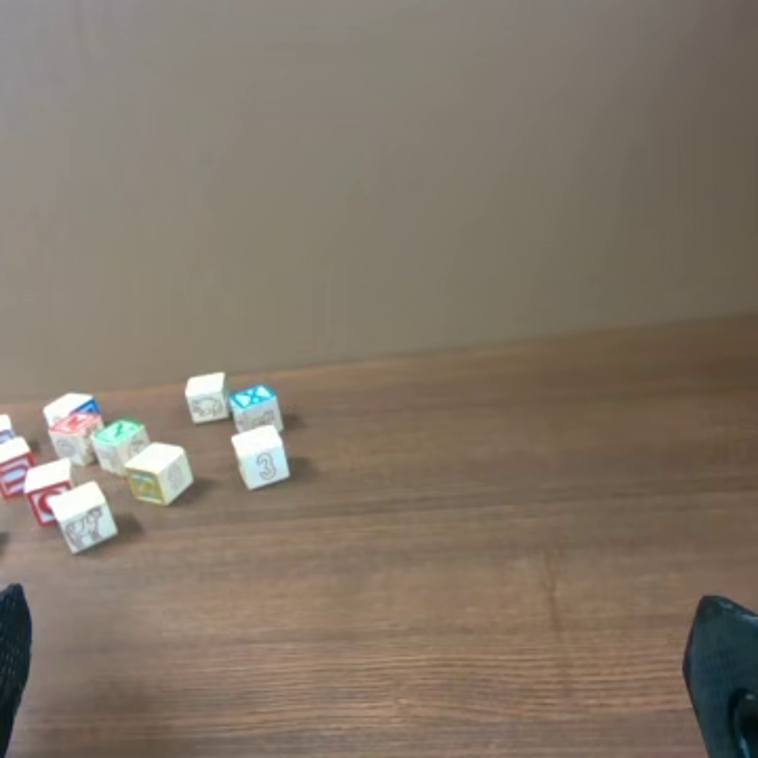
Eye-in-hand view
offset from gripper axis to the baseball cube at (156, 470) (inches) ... 5.4 to the left and 6.9 down
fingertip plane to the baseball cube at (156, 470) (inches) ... 12.5
